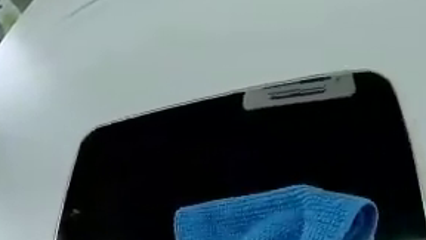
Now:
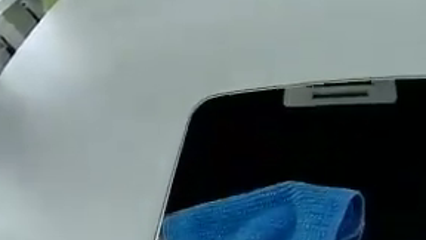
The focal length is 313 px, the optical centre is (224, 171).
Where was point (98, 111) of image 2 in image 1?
[28, 143]
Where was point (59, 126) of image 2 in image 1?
[3, 157]
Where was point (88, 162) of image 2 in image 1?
[21, 186]
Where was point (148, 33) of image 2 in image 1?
[68, 67]
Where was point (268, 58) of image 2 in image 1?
[145, 84]
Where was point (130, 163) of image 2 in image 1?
[47, 185]
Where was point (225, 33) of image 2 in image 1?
[120, 63]
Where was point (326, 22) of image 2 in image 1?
[197, 43]
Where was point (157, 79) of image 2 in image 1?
[69, 111]
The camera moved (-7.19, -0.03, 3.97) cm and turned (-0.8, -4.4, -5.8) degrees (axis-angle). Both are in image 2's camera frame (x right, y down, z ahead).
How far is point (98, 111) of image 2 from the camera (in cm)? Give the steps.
In image 1: (28, 143)
Lens distortion: too large to triangulate
Depth: about 27.5 cm
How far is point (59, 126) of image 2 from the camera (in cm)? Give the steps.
In image 1: (3, 157)
Lens distortion: too large to triangulate
Depth: about 29.8 cm
